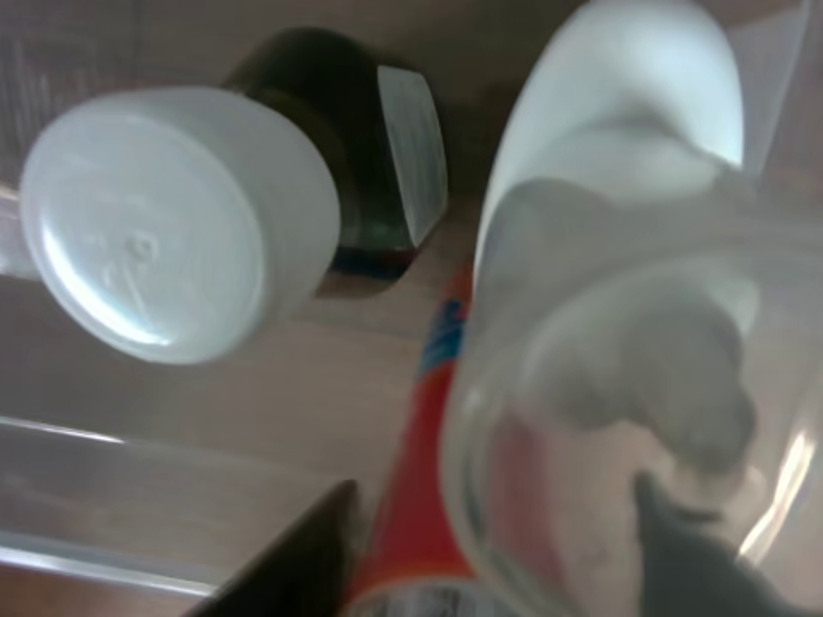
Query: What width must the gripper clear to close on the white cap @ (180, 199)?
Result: about 1.3 inches
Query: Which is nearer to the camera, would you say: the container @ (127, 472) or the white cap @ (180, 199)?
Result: the white cap
